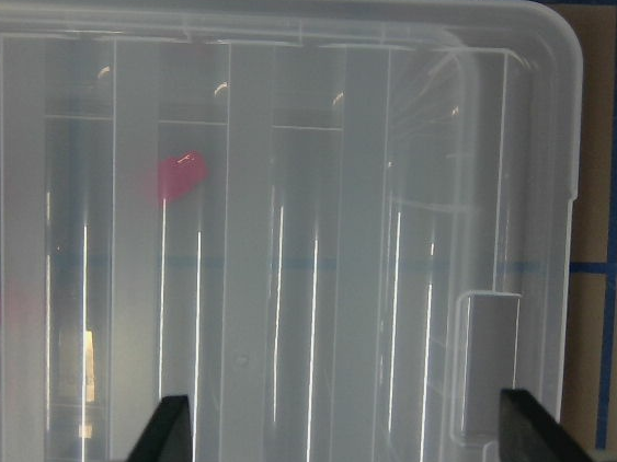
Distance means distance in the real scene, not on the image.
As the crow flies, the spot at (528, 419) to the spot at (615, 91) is 42 centimetres.
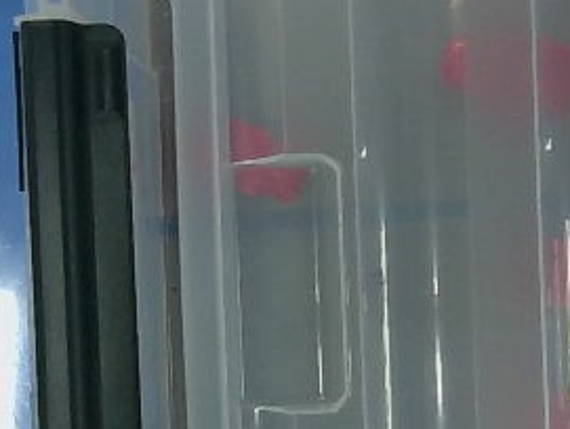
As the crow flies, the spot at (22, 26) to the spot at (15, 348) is 23 centimetres.
